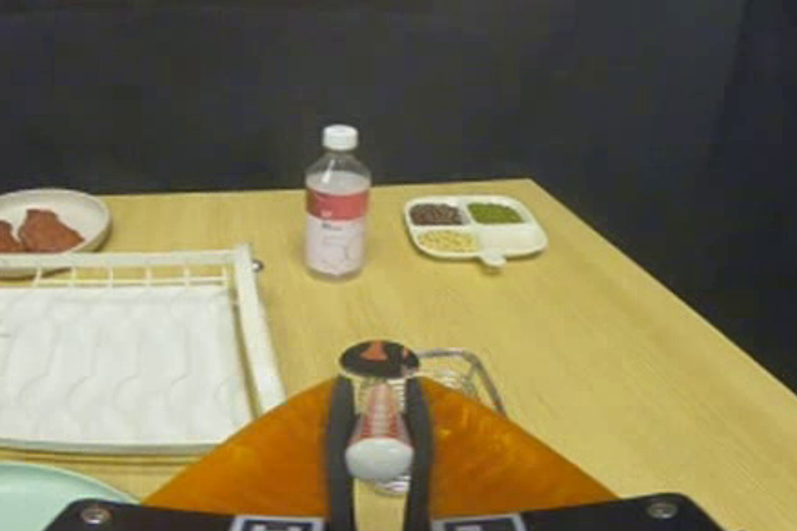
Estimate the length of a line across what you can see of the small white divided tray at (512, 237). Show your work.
True span ≈ 16.9 cm
Opposite edges: (406, 227), (541, 227)
Span in pixels = 541 − 406 = 135 px
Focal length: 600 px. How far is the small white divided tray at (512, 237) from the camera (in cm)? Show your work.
Depth = focal length × true span / span in pixels = 600 × 16.9 / 135 = 75.1 cm
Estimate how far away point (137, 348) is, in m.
0.469
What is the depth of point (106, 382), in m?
0.423
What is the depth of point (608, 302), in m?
0.589
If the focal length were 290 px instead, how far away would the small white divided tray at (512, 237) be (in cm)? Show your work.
Depth = focal length × true span / span in pixels = 290 × 16.9 / 135 = 36.3 cm
